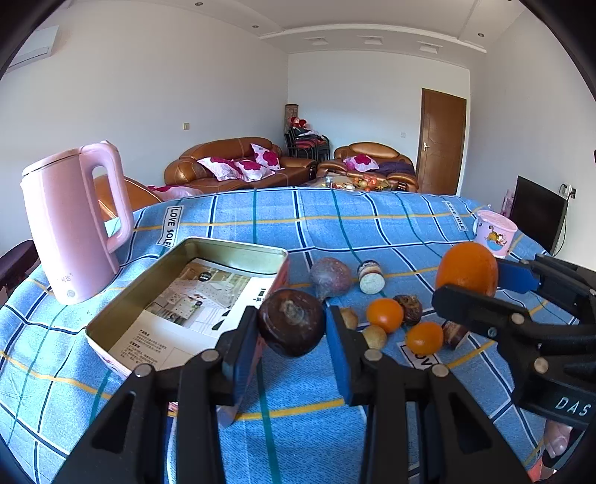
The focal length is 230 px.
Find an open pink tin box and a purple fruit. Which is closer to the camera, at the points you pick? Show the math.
Open pink tin box: pixel (238, 250), depth ≈ 28.3 cm
Purple fruit: pixel (330, 277), depth ≈ 24.1 cm
Comparison: 24.1 < 28.3
Answer: purple fruit
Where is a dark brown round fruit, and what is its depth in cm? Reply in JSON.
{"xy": [291, 322], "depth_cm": 10.8}
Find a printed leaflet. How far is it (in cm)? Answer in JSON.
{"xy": [186, 309], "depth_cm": 23.5}
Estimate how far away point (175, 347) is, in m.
0.188
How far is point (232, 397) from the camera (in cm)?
6.5
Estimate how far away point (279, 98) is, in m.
3.540
